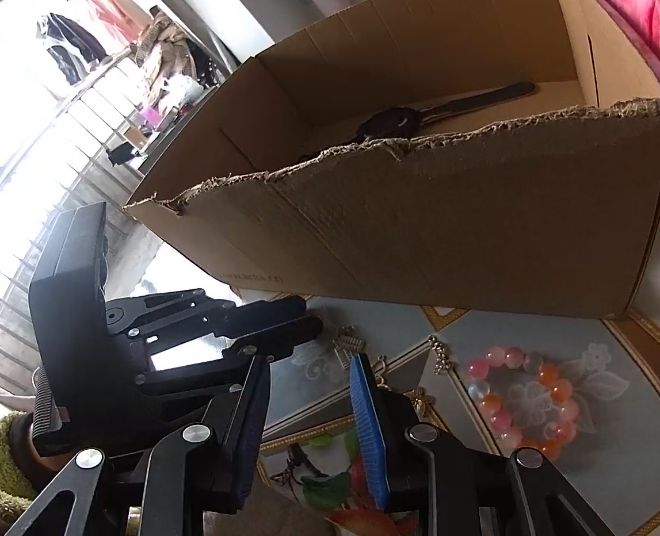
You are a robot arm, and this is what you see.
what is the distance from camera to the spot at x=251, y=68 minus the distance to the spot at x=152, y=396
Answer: 0.190 m
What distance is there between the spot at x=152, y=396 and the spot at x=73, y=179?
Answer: 2.606 m
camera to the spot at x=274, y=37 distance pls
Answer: 1.609 m
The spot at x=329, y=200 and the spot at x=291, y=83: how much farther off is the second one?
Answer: 0.191 m
